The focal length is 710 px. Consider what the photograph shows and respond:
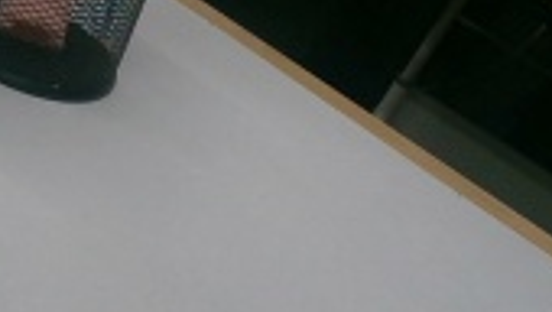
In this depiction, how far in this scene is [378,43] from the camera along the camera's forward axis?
5.772 ft

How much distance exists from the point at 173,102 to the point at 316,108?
12.2cm

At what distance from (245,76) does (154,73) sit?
78mm

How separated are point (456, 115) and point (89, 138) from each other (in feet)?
5.026

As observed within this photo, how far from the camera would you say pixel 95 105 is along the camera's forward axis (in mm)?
322

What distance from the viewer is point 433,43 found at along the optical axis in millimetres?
1683

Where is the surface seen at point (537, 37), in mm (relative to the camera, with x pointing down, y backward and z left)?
(-256, -1641, -570)

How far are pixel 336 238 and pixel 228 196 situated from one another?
0.055 m

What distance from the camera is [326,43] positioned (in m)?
1.822

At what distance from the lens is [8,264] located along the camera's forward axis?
211mm

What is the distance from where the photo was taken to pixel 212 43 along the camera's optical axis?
0.466m

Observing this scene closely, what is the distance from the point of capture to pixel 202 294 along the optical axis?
0.245 meters

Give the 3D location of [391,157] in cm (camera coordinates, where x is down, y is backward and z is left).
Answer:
(0.2, -45.2, -7.1)

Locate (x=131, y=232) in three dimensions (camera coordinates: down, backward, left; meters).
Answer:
(0.028, -0.256, 0.054)

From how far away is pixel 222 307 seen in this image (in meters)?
0.245

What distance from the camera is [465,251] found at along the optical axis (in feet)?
1.272

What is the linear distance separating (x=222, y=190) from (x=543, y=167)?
1530 millimetres
